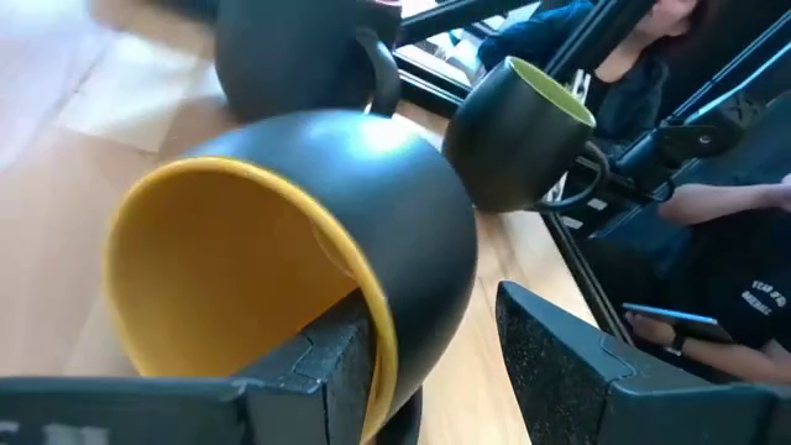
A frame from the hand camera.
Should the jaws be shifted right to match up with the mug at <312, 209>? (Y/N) N
